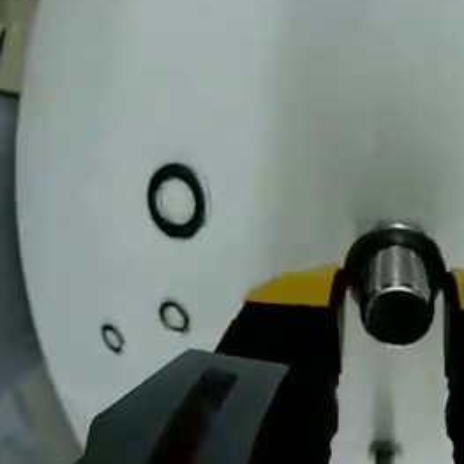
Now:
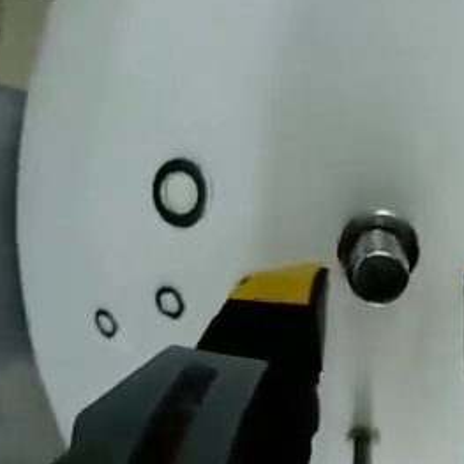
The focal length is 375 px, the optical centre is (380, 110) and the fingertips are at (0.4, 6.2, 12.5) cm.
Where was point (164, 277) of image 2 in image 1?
[167, 291]
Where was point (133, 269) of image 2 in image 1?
[136, 281]
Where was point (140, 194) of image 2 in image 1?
[136, 204]
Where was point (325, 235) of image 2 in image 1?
[334, 243]
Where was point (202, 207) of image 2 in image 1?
[200, 217]
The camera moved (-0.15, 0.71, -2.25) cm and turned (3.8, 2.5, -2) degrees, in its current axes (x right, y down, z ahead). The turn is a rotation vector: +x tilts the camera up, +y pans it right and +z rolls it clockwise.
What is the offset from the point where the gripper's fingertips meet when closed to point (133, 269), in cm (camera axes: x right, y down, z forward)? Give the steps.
In image 1: (136, 281)
Lens distortion: too large to triangulate
Depth by eye ≈ 16.0 cm
Right of the camera ≈ -13.6 cm
Down from the camera ≈ 8.7 cm
From the fingertips = (right, down, depth) − fingertips = (-13.6, 8.7, 16.0) − (0.4, 6.2, 12.5) = (-14.0, 2.5, 3.5) cm
If I closed now, would that point be between the fingertips? no
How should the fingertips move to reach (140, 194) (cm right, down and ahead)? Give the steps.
In image 1: (136, 204)
Lens distortion: too large to triangulate
Depth by eye ≈ 16.9 cm
Right of the camera ≈ -13.0 cm
Down from the camera ≈ 4.6 cm
From the fingertips = (right, down, depth) − fingertips = (-13.0, 4.6, 16.9) − (0.4, 6.2, 12.5) = (-13.4, -1.6, 4.4) cm
If I closed now, would that point be between the fingertips? no
